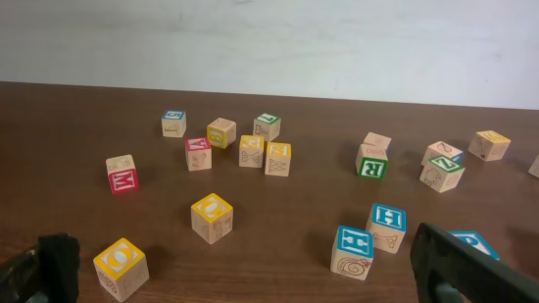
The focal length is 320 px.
Estimate the cube near (121,264)'s real width, not how big it looks in the image.
[A] 4.0 centimeters
[B] 1.6 centimeters
[C] 1.1 centimeters
[D] 2.6 centimeters

A

depth from camera for the cube near (121,264)
[A] 25.0 centimeters
[B] 46.3 centimeters

A

